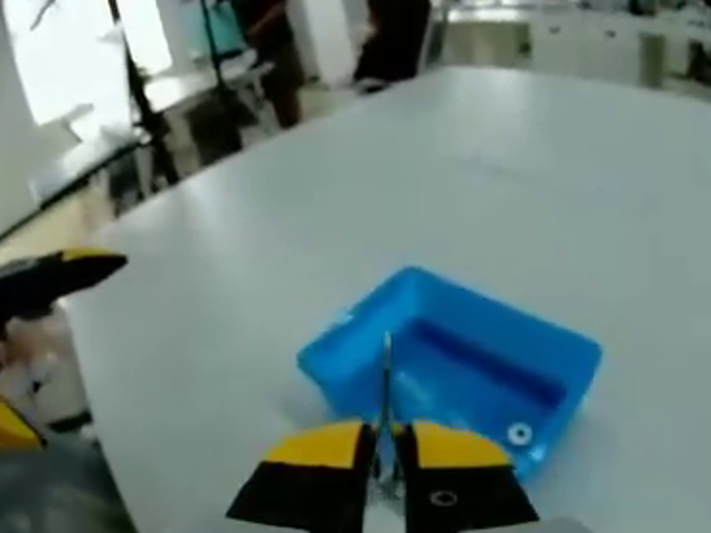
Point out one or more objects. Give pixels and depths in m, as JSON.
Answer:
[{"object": "washer", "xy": [523, 437], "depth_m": 0.239}]

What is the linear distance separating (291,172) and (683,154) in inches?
25.99

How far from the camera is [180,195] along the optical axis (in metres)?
0.71

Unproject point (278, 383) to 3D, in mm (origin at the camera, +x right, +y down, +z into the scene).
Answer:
(-65, 99, 329)

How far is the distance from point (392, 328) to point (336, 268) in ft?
0.41

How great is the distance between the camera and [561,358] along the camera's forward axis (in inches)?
9.77

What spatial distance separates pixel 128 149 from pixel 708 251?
3.136ft

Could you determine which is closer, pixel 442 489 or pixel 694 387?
pixel 442 489

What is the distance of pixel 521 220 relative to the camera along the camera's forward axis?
1.431ft

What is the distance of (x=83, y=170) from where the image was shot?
2.162 feet

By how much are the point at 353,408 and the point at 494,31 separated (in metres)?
3.51

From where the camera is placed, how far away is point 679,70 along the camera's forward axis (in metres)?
2.55

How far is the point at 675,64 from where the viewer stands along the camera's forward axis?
2.47 metres

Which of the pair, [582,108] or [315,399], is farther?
[582,108]

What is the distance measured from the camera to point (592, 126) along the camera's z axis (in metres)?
0.61

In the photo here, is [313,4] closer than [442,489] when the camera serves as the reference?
No

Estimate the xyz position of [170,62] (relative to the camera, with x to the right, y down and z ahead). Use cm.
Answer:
(-186.6, -194.7, 335.7)

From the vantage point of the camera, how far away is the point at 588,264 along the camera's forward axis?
13.96 inches
